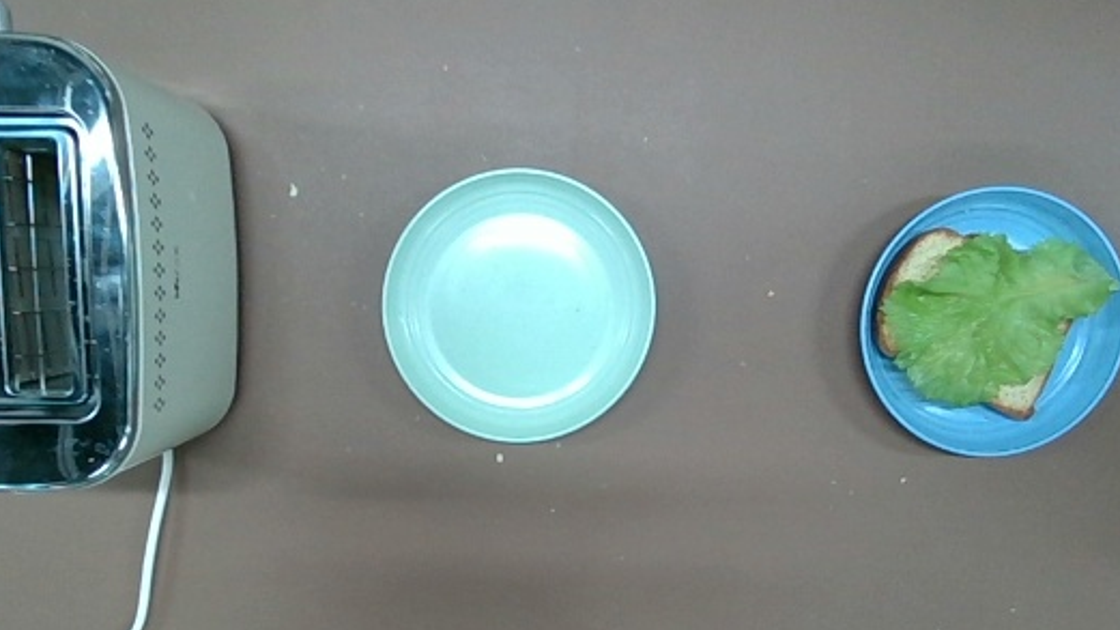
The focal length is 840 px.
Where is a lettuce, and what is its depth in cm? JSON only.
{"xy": [977, 330], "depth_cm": 59.4}
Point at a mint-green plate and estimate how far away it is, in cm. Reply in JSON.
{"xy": [517, 293], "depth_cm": 62.2}
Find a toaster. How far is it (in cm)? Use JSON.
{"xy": [97, 175], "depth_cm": 44.4}
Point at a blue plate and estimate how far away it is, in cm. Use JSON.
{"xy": [1024, 213], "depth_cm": 60.9}
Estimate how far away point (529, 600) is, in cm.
65.7
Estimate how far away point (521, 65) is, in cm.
60.9
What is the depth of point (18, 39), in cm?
43.8
